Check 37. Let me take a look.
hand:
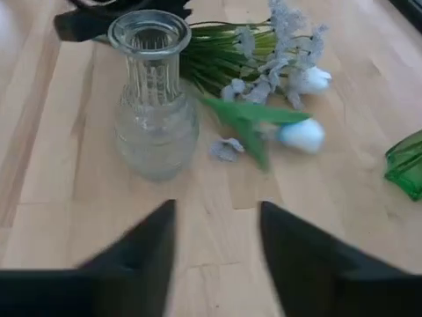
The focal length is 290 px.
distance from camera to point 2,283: 32 millimeters
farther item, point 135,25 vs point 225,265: Point 225,265
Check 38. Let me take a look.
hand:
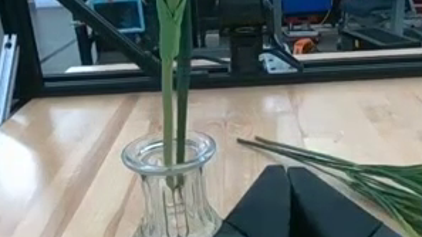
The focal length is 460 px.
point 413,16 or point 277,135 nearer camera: Point 277,135
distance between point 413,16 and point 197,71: 3074 millimeters
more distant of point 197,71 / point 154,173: Point 197,71
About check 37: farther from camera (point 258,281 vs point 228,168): Point 228,168
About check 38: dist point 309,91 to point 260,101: 84 millimeters
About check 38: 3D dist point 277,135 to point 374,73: 266 millimeters
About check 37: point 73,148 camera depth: 272 millimeters
